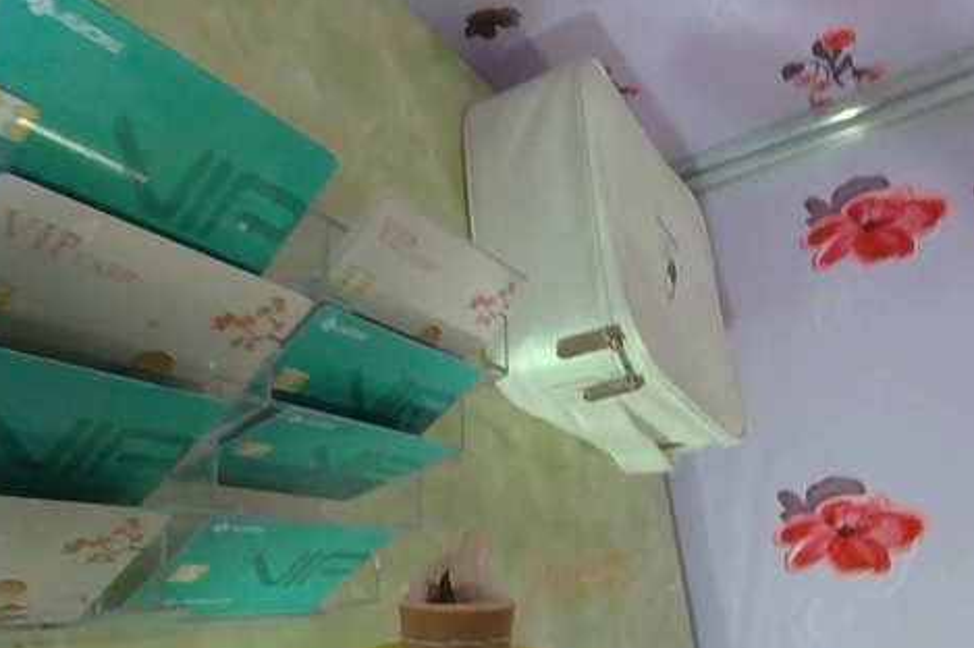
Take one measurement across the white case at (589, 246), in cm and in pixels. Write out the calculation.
Actual size: about 27.4 cm
Edges: (553, 72), (636, 472)
Apparent size = sqrt((636 - 553)^2 + (472 - 72)^2) = 409 px
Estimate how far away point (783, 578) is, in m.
0.723
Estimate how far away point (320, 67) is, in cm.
42.2
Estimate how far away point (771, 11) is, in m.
0.617
